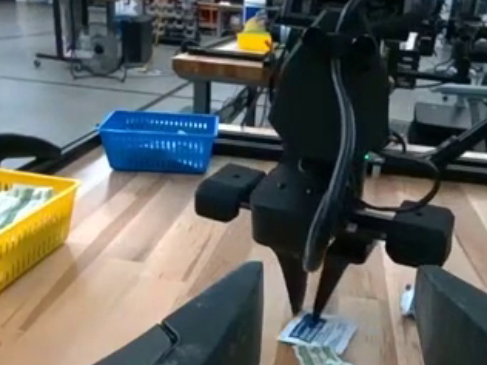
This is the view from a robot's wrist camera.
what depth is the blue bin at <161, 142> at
65.9 centimetres
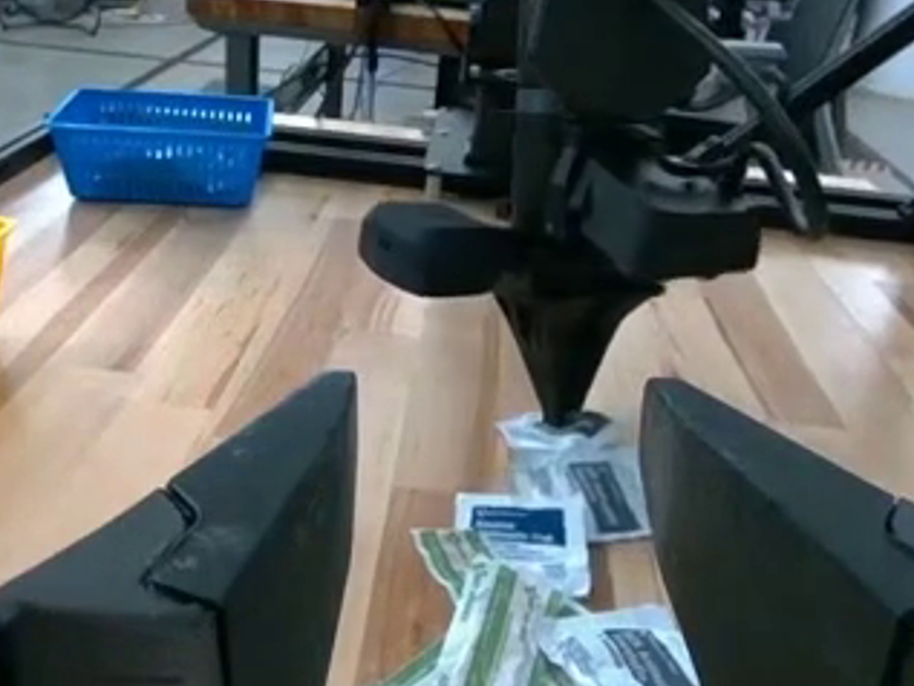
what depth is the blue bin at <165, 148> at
65.9 centimetres
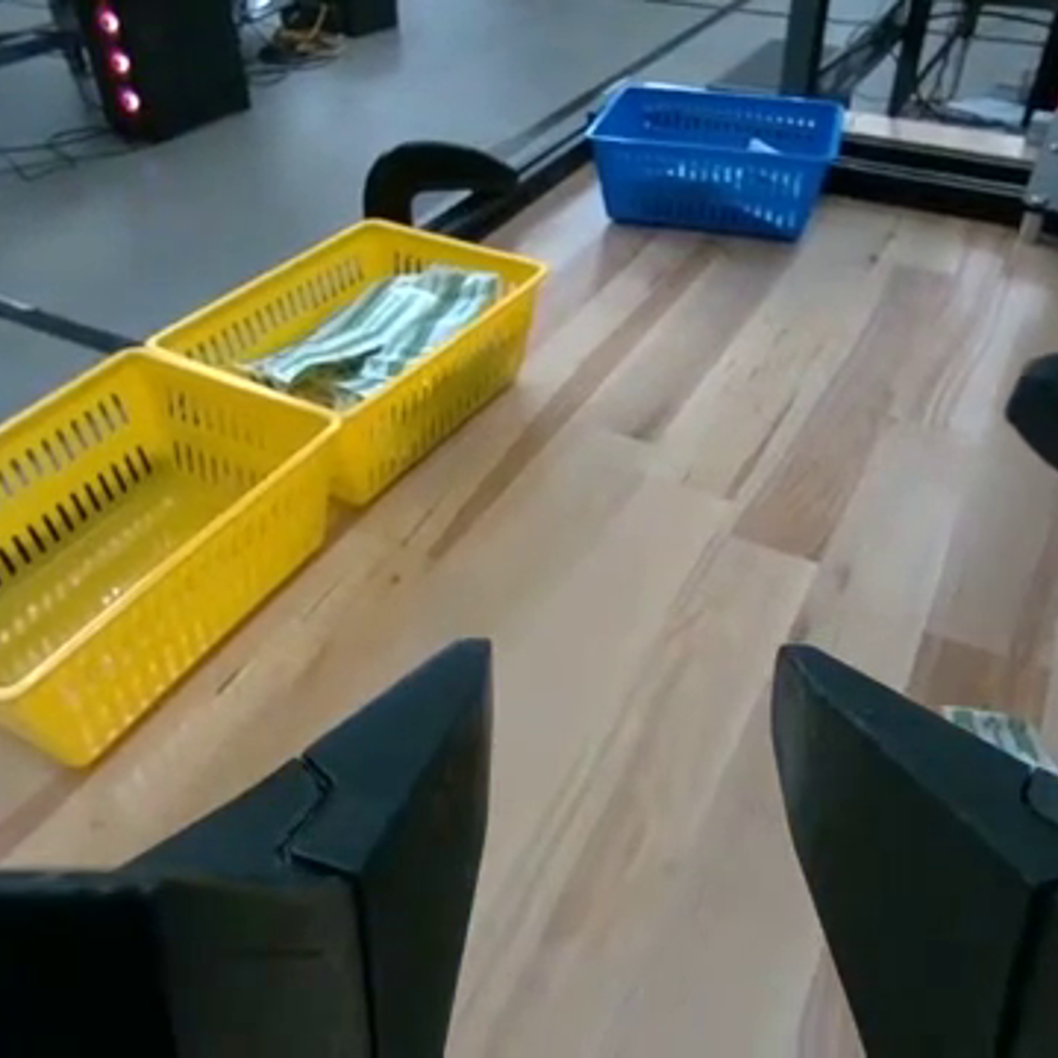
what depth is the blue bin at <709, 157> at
58.4 centimetres
